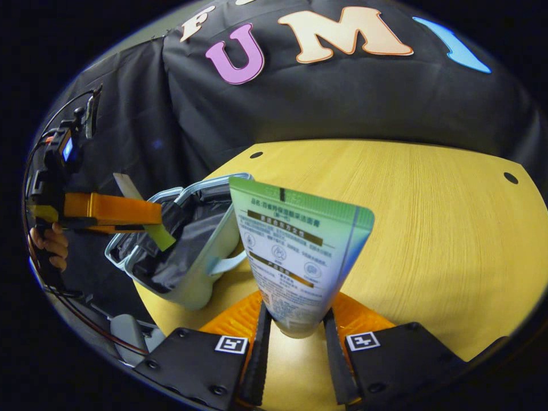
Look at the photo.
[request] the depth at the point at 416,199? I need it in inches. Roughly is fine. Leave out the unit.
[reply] 11
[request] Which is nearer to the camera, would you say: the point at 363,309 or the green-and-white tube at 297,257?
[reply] green-and-white tube at 297,257
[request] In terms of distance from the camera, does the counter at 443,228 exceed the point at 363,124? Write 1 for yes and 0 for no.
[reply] 0
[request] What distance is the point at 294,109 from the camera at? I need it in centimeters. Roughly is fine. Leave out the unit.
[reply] 57
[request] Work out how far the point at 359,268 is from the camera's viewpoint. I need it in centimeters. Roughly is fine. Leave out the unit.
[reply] 22
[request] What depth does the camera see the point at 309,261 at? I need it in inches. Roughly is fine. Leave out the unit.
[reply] 2
